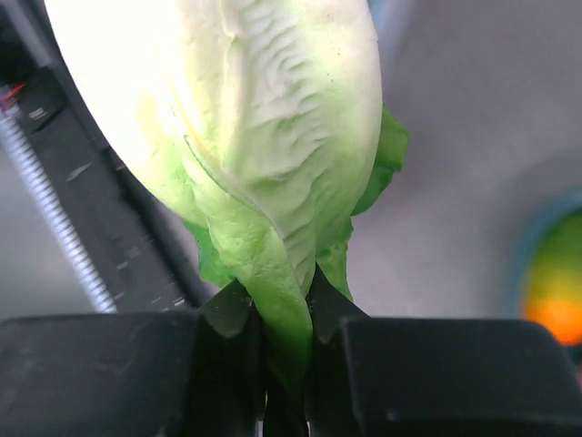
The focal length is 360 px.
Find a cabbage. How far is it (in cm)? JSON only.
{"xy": [239, 106], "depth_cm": 7.7}
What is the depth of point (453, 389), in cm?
3.1
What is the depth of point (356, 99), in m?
0.093
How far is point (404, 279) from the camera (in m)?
0.390
